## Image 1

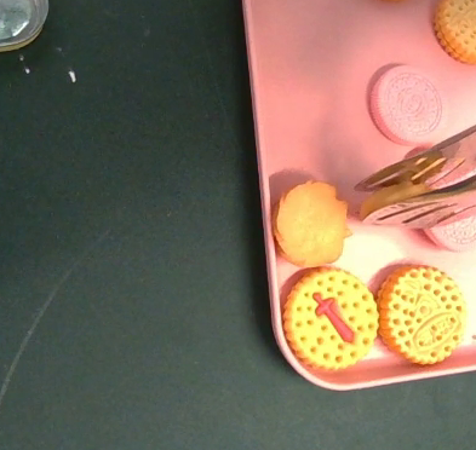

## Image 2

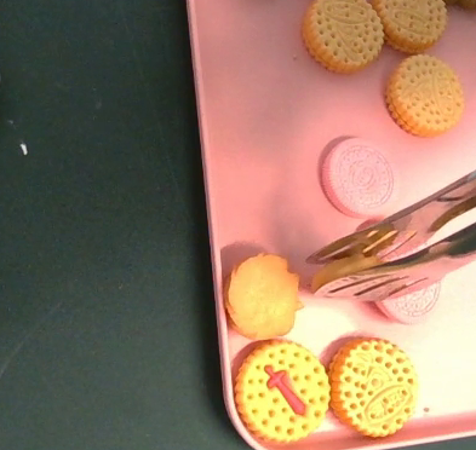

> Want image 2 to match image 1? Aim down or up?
down
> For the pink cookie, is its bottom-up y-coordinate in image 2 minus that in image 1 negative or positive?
negative
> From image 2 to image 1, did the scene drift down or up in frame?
up
